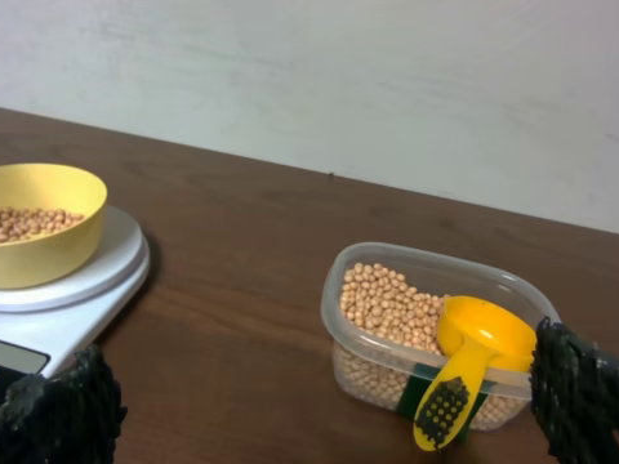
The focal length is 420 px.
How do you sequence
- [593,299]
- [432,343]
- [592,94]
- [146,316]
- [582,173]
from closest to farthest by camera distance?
[432,343] → [146,316] → [593,299] → [592,94] → [582,173]

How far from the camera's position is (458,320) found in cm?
28.6

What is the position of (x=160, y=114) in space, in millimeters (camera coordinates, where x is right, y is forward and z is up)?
(-222, 621, 176)

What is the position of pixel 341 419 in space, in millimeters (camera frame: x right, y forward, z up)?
(21, 277, -124)

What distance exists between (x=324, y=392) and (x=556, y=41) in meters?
0.487

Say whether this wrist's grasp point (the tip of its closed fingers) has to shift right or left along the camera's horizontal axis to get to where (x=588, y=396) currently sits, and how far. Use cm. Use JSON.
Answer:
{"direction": "right", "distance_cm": 4.9}

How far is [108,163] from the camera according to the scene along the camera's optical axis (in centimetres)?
55.0

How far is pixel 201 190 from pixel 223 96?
0.157m

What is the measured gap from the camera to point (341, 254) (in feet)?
1.015

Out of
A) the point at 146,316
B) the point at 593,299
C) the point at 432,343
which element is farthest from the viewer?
the point at 593,299

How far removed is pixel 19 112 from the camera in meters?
0.659

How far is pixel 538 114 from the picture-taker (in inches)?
21.10

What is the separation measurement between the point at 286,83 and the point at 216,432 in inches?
17.80

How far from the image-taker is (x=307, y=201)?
1.764 ft

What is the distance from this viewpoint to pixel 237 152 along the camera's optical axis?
24.80 inches

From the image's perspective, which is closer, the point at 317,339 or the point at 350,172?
the point at 317,339

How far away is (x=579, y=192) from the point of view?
57.5 centimetres

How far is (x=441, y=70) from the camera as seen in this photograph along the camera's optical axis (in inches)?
20.84

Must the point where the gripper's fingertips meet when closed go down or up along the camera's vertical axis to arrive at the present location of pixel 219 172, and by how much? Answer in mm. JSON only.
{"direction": "up", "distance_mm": 117}

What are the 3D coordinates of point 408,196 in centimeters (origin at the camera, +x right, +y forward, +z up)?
(14.1, 59.7, 5.1)

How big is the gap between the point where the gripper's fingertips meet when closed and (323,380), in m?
0.219

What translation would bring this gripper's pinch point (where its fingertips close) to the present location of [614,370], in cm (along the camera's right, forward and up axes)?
(5.1, -2.6, 1.1)

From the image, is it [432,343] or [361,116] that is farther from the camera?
[361,116]

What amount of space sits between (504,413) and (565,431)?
21.9 centimetres

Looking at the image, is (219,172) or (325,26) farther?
(219,172)

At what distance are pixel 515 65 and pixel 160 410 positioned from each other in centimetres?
53.5

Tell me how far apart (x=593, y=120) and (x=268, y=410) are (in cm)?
53.4
